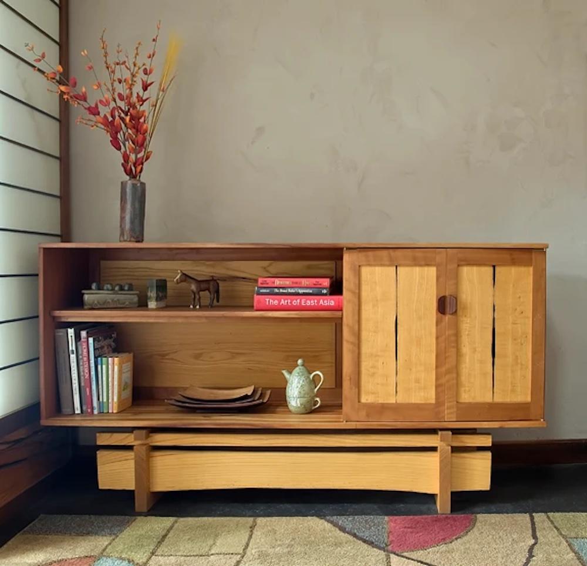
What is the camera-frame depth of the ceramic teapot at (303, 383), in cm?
207.8
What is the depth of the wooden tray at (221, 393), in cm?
218.6
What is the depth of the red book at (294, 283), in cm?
208.0
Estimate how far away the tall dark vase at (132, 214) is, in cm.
211.9
